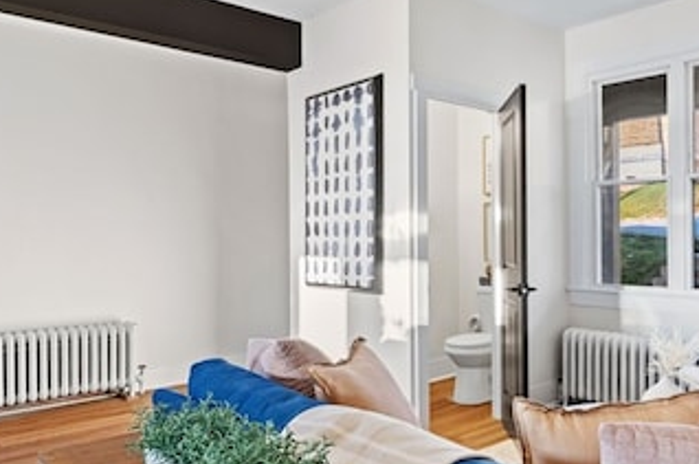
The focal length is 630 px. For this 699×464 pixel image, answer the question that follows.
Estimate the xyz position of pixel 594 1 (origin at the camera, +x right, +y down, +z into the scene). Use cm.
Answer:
(156, -145, 388)

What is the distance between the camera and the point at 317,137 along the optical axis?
4304 mm

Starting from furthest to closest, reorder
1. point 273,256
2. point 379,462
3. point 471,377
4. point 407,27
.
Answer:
point 273,256, point 471,377, point 407,27, point 379,462

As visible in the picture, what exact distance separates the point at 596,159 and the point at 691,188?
2.33 feet

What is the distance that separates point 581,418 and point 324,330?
3101mm

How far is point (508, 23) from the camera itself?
13.5 ft

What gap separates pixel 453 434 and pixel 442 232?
211cm

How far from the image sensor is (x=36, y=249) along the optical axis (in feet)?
14.8

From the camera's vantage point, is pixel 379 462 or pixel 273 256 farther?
pixel 273 256

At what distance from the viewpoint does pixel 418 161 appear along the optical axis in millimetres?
3602

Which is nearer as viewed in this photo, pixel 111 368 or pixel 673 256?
pixel 673 256

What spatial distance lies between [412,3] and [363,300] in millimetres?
1753

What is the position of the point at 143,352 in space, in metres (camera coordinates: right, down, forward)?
(-1.51, 0.92, 4.88)

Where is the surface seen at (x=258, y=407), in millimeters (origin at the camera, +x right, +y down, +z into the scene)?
(-217, 437, 1566)

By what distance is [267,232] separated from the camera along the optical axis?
542cm

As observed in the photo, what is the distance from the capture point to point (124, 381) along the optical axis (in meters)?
4.59

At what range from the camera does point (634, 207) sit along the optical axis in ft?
13.3

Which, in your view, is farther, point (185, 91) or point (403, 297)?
point (185, 91)

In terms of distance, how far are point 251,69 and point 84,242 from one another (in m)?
1.89

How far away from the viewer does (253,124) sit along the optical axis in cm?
539

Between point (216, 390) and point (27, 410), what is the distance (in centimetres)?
319

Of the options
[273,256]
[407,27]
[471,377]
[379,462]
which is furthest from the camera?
[273,256]

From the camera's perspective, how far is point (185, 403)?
4.89 ft
